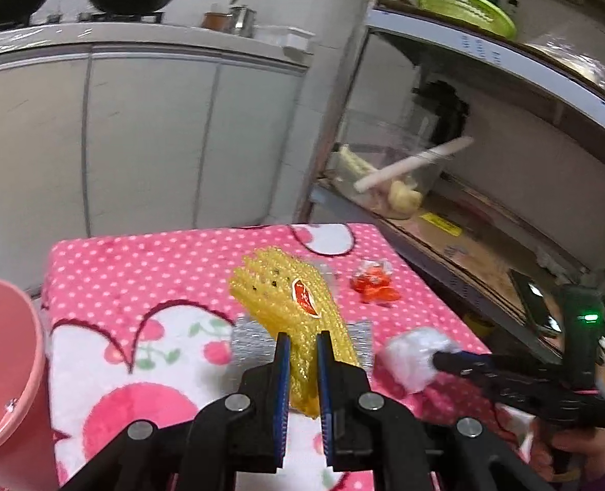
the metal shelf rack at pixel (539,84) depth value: 33.4 cm.
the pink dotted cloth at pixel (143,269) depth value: 34.1 cm.
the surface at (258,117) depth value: 104.4 cm.
